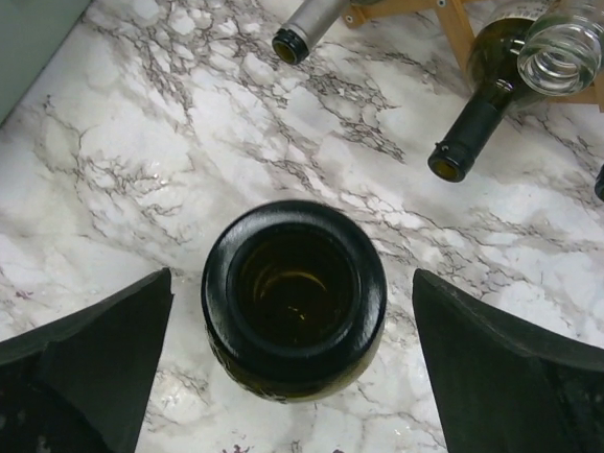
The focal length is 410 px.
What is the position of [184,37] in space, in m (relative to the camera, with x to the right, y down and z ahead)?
(-0.116, -0.188, 0.405)

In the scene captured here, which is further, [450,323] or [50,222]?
[50,222]

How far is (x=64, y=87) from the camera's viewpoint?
15.38 inches

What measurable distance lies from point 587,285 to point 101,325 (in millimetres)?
399

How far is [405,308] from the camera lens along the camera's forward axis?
0.350 meters

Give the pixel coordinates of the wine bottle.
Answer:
[293,312]

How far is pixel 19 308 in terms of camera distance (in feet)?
1.128

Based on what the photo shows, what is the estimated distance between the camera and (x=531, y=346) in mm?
77

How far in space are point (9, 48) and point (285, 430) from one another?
1.272 ft

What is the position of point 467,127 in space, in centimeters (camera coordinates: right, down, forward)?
(11.8, -7.0, 28.9)

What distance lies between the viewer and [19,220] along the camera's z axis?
0.361 m

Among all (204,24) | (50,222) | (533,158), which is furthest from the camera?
(204,24)

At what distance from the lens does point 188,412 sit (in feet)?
1.076

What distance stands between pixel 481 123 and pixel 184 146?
0.253 meters

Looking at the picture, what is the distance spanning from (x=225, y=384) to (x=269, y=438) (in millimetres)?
55

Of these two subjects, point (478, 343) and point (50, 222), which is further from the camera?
point (50, 222)

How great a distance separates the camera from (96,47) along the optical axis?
0.401 meters

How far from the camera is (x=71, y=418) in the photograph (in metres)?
0.087
